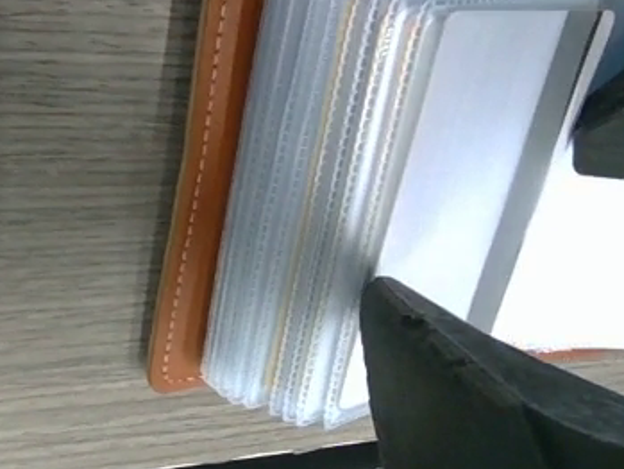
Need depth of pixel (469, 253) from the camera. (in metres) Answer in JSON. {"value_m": 0.172}
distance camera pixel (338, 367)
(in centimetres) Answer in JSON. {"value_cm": 15.9}
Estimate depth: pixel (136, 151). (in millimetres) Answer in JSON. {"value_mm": 149}
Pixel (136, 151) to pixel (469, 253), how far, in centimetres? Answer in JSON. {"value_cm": 7.4}
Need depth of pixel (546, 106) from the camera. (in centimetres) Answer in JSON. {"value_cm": 16.5}
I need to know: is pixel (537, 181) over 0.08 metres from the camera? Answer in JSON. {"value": true}
